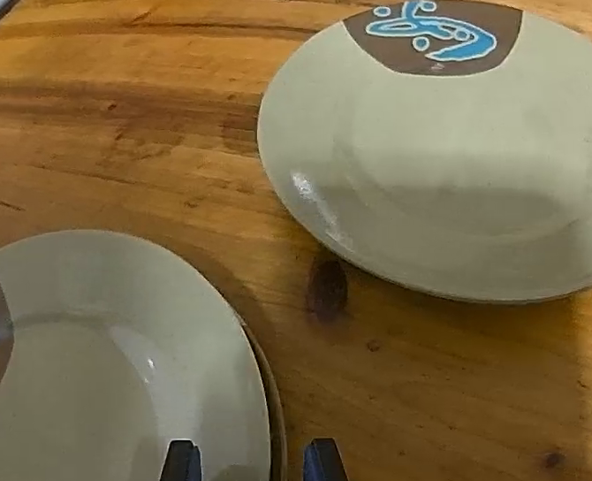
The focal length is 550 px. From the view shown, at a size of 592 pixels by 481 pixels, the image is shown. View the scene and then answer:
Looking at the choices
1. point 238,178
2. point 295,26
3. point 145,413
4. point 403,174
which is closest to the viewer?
point 145,413

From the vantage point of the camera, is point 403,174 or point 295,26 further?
point 295,26

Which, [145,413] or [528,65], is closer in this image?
[145,413]

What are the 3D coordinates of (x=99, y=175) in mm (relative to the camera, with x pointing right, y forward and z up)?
(-83, 222, 29)

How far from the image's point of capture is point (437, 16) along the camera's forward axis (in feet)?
0.71

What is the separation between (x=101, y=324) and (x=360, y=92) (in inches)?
5.01

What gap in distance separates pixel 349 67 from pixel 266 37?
67mm

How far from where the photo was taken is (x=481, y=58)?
0.678 ft

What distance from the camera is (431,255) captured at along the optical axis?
154 mm

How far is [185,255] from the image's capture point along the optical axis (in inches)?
7.41

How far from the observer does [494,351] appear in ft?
0.49

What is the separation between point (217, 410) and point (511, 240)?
100mm

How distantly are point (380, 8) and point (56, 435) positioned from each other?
20.8 cm

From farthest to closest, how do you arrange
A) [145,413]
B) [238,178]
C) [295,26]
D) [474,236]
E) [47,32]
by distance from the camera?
[47,32] → [295,26] → [238,178] → [474,236] → [145,413]

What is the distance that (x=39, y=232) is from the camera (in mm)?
210

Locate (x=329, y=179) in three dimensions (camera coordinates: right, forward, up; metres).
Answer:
(0.011, 0.177, 0.020)

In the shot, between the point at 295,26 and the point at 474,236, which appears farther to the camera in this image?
the point at 295,26

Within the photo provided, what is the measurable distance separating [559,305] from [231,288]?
0.11 metres

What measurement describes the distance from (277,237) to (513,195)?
0.08m

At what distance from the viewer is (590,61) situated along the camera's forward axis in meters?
0.19

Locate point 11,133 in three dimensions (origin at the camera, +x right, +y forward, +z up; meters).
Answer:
(-0.149, 0.258, 0.061)

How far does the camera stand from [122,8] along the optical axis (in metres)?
0.31

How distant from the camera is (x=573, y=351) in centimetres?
14.5
